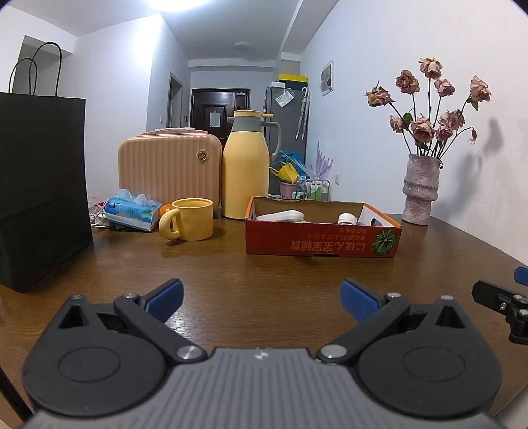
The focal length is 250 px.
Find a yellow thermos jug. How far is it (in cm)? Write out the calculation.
Pixel: (247, 165)
Edge pixels: (239, 219), (256, 110)
Apparent size = √((256 - 239)² + (219 - 110)²) = 110 px
Real size ≈ 31.6 cm
Distance from the camera = focal length · real size / apparent size = 250 · 31.6 / 110 = 71.8 cm
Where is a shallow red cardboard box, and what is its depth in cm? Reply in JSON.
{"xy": [322, 238], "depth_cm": 46.4}
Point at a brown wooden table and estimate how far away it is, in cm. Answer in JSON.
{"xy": [264, 274], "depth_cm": 40.5}
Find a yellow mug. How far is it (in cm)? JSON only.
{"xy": [190, 223], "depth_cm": 51.4}
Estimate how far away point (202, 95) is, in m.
4.391
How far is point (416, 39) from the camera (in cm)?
81.1
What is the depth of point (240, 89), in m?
4.389
